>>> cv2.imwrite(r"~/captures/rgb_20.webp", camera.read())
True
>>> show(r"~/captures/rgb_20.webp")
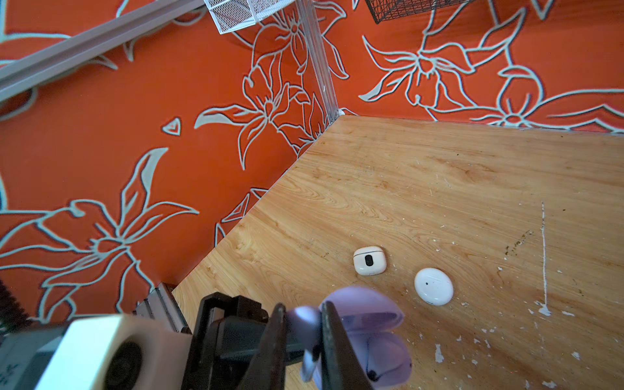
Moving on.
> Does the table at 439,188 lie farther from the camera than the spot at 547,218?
yes
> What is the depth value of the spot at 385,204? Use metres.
It's about 0.464 m away.
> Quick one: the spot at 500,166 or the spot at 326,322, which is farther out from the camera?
Farther: the spot at 500,166
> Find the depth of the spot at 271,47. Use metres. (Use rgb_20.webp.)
Looks like 0.603 m.
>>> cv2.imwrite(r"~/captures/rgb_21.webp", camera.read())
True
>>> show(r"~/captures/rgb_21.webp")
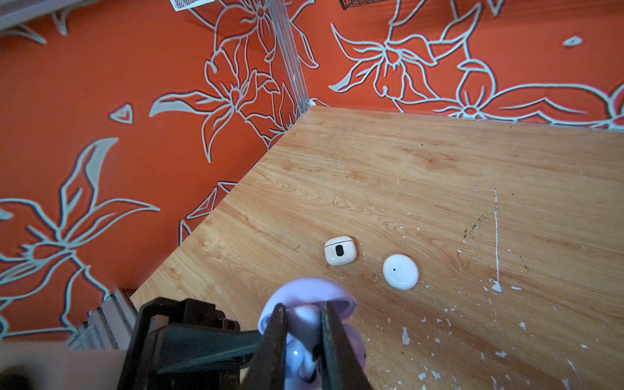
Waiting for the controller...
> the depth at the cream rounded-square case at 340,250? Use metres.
0.370 m from the camera.
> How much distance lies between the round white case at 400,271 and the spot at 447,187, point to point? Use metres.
It's about 0.199 m.
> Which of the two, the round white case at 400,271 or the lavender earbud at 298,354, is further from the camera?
That's the round white case.
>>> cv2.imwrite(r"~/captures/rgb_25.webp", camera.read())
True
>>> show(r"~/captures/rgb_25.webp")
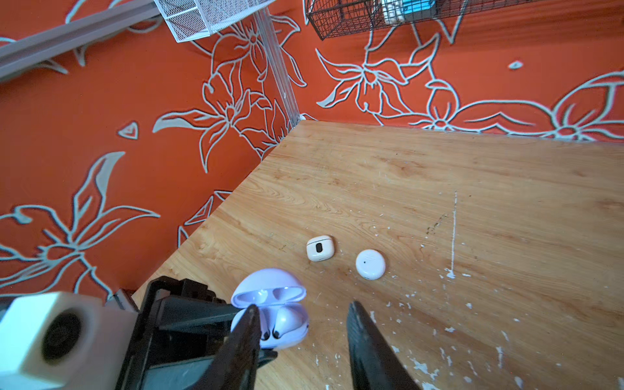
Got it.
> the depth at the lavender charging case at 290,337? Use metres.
0.133 m.
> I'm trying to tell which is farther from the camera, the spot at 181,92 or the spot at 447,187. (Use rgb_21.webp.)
Farther: the spot at 181,92
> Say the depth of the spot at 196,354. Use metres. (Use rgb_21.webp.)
I'd say 0.111 m.
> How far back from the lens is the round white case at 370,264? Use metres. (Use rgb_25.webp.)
The depth is 0.370 m.
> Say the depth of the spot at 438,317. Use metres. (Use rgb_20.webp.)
The depth is 0.306 m.
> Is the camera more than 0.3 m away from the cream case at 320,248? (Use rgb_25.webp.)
yes
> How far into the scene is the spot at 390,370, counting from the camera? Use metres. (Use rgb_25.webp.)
Approximately 0.060 m.
